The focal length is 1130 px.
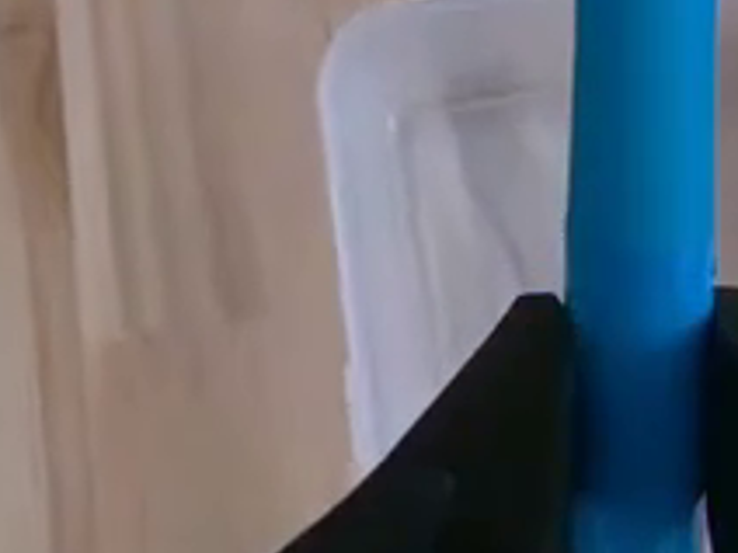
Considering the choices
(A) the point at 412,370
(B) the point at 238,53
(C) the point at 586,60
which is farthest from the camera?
(B) the point at 238,53

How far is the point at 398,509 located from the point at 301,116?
20.3cm

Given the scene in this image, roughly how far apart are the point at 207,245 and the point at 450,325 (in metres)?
0.058

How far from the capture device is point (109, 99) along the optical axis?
0.270 meters

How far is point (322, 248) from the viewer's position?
253 millimetres

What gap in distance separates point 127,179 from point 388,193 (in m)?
0.060

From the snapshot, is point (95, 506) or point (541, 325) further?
point (95, 506)

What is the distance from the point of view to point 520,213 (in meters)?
0.247

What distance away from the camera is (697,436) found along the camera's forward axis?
3.67 inches

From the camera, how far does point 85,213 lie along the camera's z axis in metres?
0.264

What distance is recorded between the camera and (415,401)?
242 mm

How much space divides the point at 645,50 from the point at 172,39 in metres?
0.196

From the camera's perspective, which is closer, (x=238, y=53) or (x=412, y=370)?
(x=412, y=370)

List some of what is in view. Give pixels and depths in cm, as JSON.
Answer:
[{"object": "blue pen", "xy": [638, 39], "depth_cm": 9.2}]

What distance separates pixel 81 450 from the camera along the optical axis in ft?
0.825

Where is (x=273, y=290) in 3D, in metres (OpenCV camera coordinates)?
(-0.020, 0.002, 0.253)

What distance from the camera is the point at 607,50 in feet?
0.305

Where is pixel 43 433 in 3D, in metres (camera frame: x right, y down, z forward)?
(-0.067, 0.032, 0.254)
